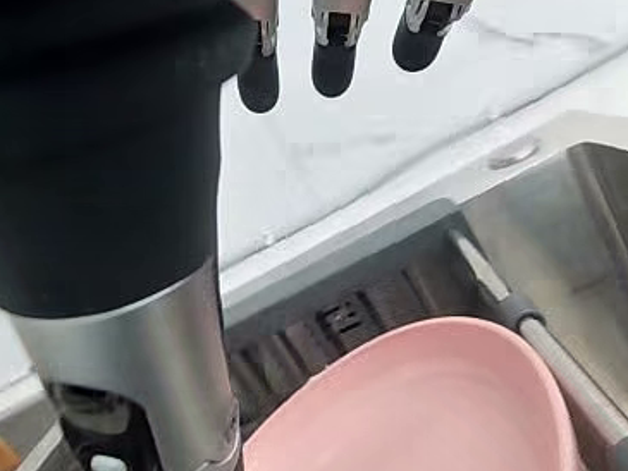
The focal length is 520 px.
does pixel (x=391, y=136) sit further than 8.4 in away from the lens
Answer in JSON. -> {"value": true}
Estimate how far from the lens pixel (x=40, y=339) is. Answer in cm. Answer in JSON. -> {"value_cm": 5.7}
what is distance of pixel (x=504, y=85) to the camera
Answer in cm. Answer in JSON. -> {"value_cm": 45.9}
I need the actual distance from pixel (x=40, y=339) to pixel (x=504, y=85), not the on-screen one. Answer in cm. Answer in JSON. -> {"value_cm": 46.5}
